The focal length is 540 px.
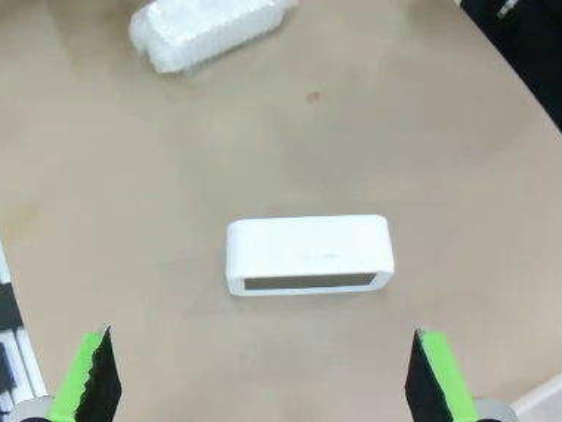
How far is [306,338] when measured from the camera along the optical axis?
46.4 cm

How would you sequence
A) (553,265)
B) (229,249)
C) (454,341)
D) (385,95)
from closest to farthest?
(229,249) < (454,341) < (553,265) < (385,95)

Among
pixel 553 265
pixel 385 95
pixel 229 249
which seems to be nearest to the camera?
pixel 229 249

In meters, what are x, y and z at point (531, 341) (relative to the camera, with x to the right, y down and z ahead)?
(0.242, 0.125, 0.468)

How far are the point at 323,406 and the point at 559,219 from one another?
31.1 cm

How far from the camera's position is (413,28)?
0.61 metres

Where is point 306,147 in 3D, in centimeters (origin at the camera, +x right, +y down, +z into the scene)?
(2.6, -6.4, 53.9)

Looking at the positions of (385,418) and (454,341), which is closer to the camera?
(385,418)

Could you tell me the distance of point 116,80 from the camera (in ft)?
1.85

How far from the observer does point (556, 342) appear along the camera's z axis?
467mm

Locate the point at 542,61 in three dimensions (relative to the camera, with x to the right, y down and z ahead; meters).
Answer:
(0.371, -0.205, 0.675)

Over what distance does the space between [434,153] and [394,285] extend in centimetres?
14.9

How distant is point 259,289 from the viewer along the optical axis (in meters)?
0.46

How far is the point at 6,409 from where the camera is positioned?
0.55 meters

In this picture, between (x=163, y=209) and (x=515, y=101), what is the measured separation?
411mm

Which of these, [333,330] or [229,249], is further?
[333,330]

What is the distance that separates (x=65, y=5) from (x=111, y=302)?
393 mm

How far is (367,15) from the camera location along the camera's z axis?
61.3 centimetres

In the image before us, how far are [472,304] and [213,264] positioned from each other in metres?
0.25

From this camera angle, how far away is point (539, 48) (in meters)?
0.66

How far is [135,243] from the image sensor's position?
493 millimetres

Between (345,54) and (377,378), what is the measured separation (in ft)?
1.15
